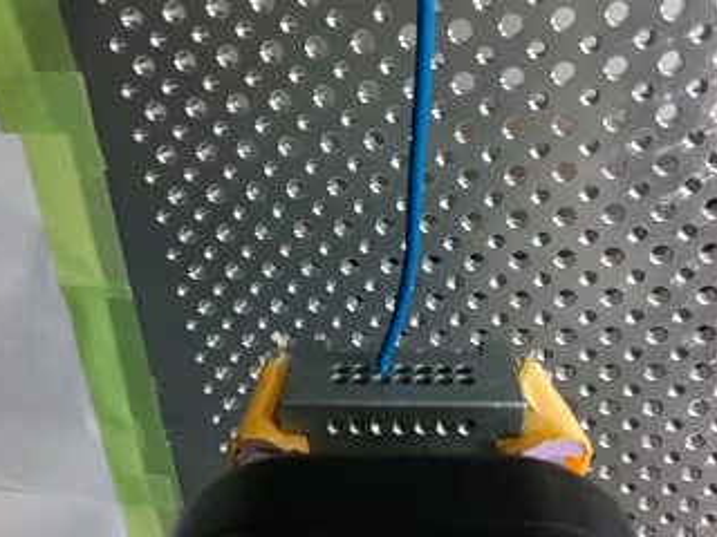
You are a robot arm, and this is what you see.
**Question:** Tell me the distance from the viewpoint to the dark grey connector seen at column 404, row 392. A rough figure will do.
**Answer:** 4 in

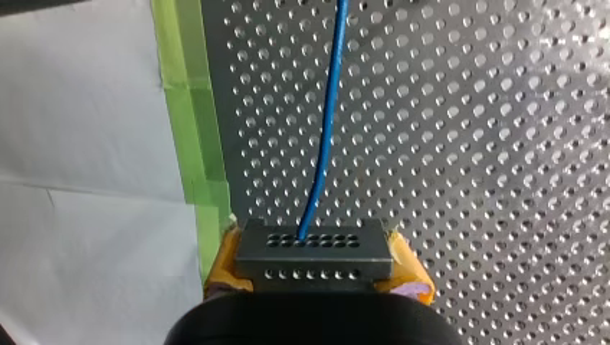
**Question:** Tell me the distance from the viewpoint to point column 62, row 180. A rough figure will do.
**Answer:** 19 in

